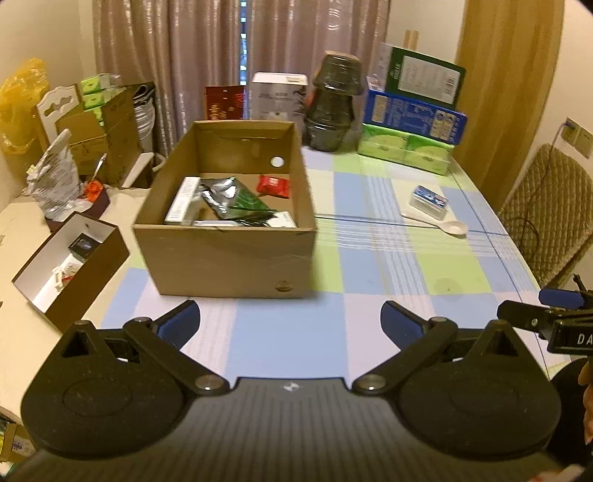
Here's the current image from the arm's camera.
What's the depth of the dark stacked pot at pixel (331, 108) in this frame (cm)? Roughly 63.2 centimeters.
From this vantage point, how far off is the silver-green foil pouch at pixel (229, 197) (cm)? Roughly 47.2 centimeters.
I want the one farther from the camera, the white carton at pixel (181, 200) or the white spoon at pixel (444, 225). The white spoon.
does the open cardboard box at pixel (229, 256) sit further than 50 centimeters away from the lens No.
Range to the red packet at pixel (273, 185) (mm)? Roughly 540 millimeters.
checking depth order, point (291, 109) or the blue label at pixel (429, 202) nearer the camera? The blue label at pixel (429, 202).
